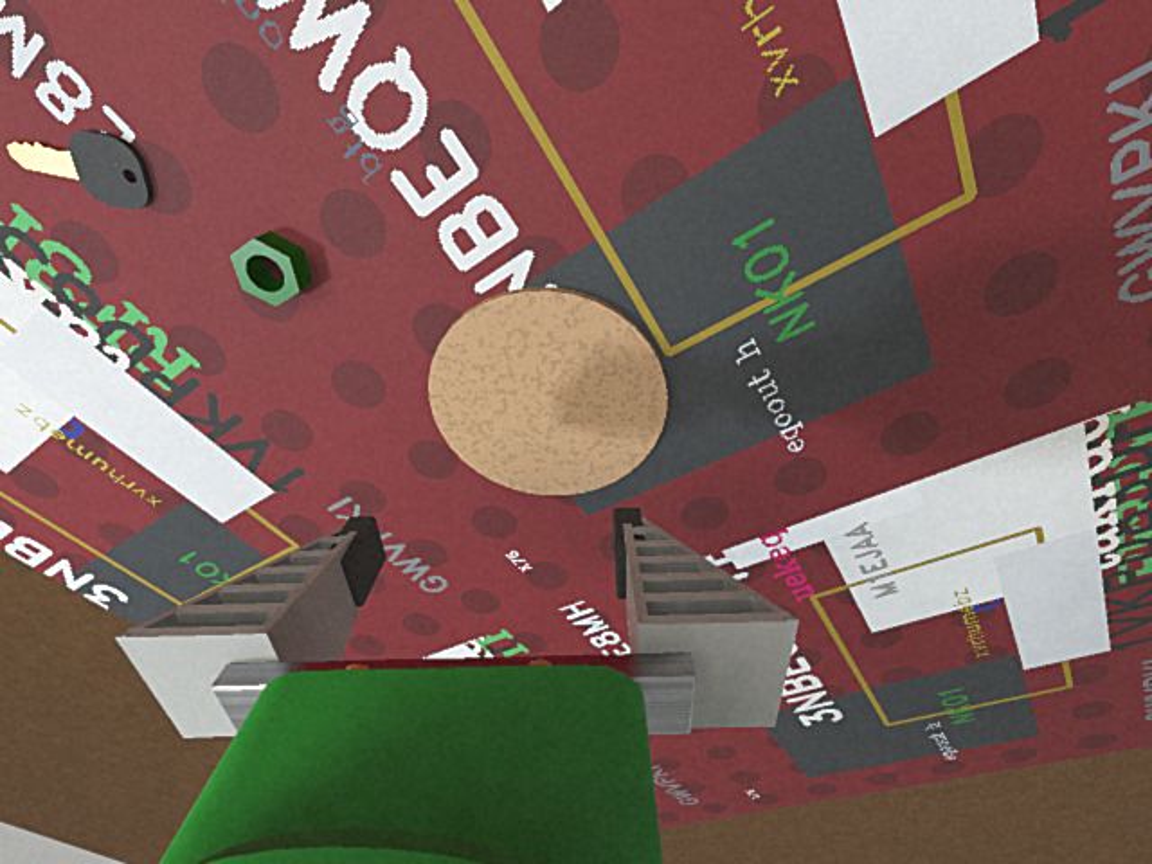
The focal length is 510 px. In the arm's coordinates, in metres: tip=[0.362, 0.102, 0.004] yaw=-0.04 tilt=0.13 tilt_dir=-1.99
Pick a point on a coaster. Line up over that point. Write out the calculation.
Coaster: at (548, 391)
Going straight down, the gripper lands at: (526, 409)
Error right in the image ≈ 0.009 m
Error up in the image ≈ 0.008 m
Image right, in the arm's axes = (cos(yaw), sin(yaw)) = (cos(-0.04), sin(-0.04)) = (0.999, -0.040)
Image up, in the arm's axes = (-sin(yaw), cos(yaw)) = (0.040, 0.999)
Move = error right * image right + error up * image up = 0.009 * (0.999, -0.040) + 0.008 * (0.040, 0.999) = (0.009, 0.008) m
New position = tip + move = (0.362, 0.102) + (0.009, 0.008) = (0.371, 0.110) m
Length of the move = sqrt(0.009^2 + 0.008^2) = 0.012 m
Lined up before moving (within 0.02 m)? 0.012 < 0.02, so yes
